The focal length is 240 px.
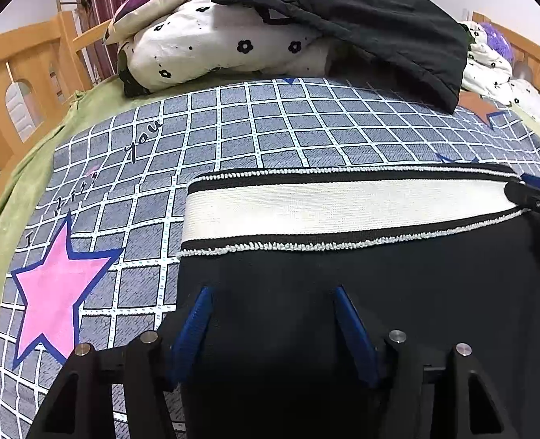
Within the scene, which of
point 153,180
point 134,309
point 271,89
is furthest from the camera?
point 271,89

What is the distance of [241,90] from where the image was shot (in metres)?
0.314

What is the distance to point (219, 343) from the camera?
0.313ft

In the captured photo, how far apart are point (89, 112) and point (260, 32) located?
48.2 centimetres

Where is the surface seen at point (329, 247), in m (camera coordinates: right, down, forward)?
(0.029, 0.013, 0.115)

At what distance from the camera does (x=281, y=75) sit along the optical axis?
0.405m

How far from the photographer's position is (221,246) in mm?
119

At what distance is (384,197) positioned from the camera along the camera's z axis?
4.72 inches

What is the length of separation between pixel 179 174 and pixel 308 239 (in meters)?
0.170

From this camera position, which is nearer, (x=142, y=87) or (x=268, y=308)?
(x=268, y=308)

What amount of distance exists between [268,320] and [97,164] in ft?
1.046

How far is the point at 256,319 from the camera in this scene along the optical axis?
101mm

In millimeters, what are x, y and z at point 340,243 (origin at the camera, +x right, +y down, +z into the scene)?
(34, 12, 115)

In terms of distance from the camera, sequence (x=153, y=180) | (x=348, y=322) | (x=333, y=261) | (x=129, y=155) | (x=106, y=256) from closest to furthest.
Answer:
(x=348, y=322) → (x=333, y=261) → (x=106, y=256) → (x=153, y=180) → (x=129, y=155)

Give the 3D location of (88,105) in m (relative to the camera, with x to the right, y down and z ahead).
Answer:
(-0.541, -0.346, 0.512)

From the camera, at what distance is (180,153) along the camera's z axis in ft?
0.848

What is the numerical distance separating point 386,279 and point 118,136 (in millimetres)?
366

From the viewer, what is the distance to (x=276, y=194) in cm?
12.3

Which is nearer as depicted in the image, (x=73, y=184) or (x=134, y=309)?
(x=134, y=309)

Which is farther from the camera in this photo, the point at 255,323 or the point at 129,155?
the point at 129,155

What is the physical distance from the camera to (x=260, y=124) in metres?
0.280

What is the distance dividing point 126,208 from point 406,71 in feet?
1.379
